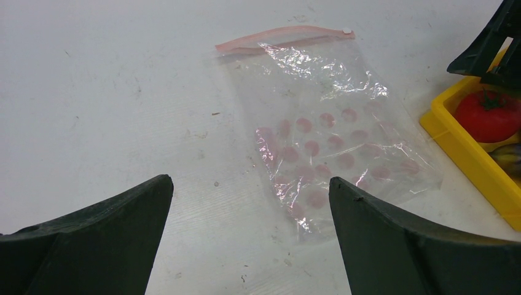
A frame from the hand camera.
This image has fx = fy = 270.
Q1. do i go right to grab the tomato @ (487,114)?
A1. Yes.

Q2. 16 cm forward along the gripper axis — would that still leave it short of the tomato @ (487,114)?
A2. Yes.

